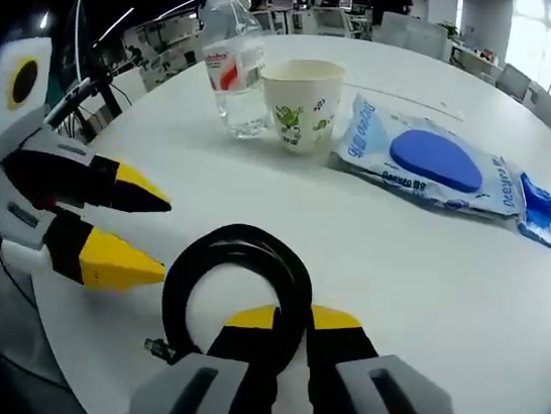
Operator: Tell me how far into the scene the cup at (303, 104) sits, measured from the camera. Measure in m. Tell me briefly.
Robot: 0.154 m.
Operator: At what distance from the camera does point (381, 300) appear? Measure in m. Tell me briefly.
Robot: 0.114 m.
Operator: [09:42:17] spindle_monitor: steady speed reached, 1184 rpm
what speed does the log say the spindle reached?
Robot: the log says it reached 1184 rpm.
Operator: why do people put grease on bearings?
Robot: grease cuts down friction and wear so the bearing turns smoothly and lasts longer.
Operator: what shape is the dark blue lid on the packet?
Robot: it's an oval
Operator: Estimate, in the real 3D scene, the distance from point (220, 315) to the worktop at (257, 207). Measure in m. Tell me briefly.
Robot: roughly 0.088 m
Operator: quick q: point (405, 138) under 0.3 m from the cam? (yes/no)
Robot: Yes.
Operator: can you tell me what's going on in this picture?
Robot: two robot grippers with yellow tips are over a white table, one of them holding a coiled black cable, with a bottle, a paper cup and a blue and white packet nearby.
